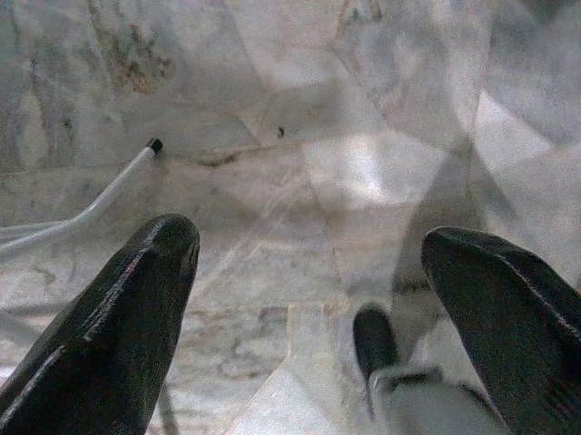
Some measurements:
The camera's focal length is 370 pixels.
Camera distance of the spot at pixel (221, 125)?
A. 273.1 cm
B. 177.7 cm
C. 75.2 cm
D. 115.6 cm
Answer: C.
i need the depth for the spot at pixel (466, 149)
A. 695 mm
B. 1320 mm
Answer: A.
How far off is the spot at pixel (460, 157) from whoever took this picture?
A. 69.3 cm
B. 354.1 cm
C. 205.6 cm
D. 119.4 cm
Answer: A.
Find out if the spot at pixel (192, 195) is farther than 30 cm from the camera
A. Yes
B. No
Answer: A.
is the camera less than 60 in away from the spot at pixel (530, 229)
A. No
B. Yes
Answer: B.
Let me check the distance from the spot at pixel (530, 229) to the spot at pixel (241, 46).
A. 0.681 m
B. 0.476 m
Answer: A.
